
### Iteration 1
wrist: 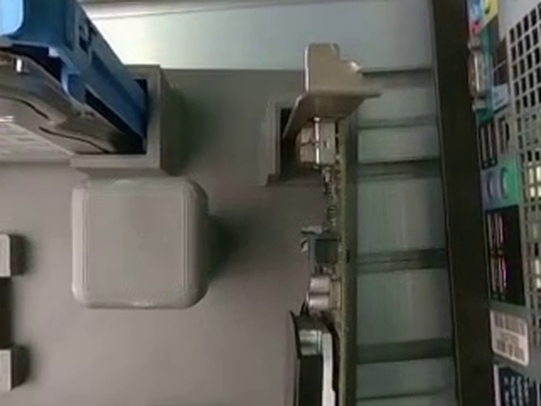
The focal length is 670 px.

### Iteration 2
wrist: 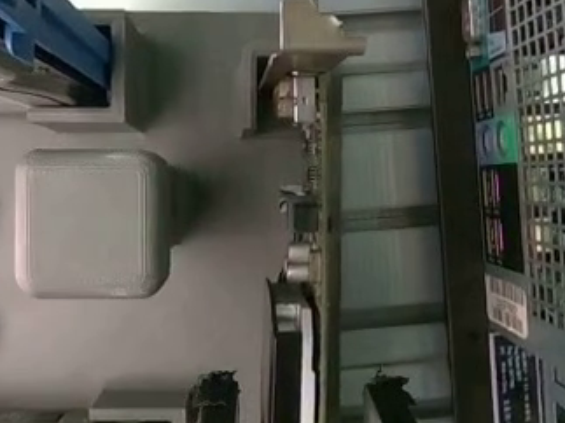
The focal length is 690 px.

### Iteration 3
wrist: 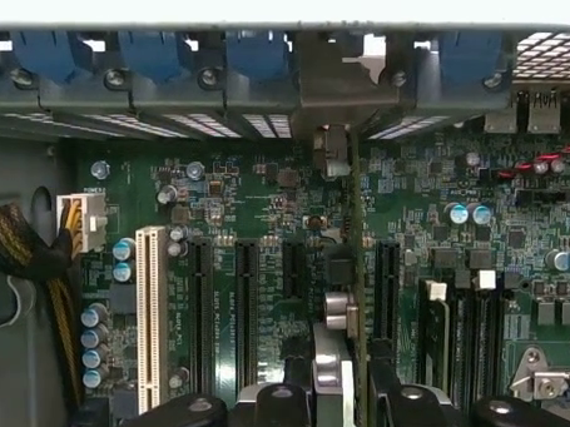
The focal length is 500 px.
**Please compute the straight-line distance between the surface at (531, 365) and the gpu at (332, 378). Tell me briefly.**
Straight line: 133 millimetres.

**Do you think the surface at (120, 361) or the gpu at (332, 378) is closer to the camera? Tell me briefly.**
The gpu at (332, 378) is closest.

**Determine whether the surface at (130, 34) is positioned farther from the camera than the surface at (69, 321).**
no

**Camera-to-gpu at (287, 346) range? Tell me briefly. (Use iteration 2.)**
Estimated at 199 millimetres.

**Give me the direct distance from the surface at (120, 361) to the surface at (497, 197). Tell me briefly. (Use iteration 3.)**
Looks like 182 millimetres.

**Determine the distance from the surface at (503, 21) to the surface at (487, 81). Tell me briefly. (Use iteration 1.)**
Around 25 millimetres.

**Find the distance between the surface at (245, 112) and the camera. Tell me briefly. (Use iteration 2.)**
232 millimetres from the camera.

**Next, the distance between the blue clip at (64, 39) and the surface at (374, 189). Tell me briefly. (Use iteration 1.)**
Roughly 176 millimetres.

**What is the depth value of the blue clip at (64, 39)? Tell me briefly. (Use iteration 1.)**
The depth is 143 millimetres.

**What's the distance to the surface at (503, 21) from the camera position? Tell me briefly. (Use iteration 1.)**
243 millimetres.

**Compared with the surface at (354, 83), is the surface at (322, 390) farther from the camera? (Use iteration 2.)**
no

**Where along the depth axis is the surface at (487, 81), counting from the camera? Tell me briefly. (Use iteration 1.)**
Looks like 259 millimetres.

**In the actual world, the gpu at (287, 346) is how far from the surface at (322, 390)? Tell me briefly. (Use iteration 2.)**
Straight line: 17 millimetres.

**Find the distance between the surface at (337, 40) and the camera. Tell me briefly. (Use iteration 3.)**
About 103 millimetres from the camera.

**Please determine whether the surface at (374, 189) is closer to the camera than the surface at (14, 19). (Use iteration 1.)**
no

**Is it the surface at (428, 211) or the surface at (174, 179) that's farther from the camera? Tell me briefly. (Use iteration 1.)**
The surface at (428, 211) is the farther one.

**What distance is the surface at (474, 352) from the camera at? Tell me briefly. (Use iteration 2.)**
267 millimetres.

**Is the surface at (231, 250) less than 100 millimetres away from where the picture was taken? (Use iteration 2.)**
no

